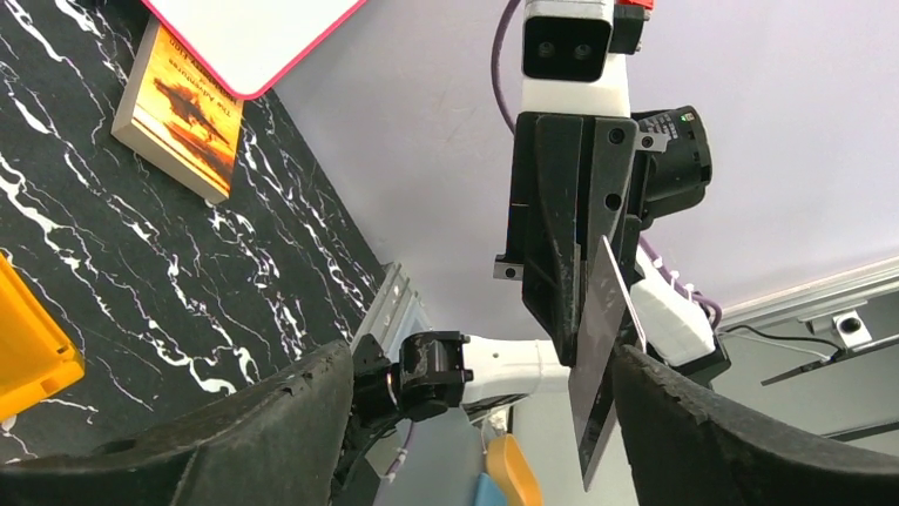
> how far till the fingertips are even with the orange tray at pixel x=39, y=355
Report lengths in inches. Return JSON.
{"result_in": 2.7}
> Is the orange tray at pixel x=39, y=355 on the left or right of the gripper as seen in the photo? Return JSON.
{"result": "left"}
